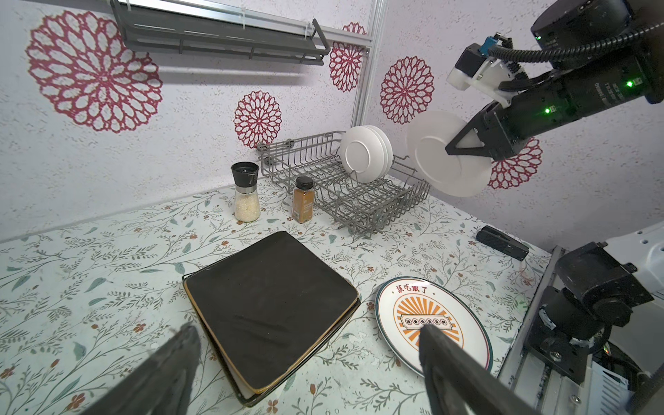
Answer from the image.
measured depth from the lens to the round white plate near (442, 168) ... 435 millimeters.
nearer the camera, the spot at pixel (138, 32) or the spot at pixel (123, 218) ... The spot at pixel (138, 32).
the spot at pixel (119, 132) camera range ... 542 millimeters.
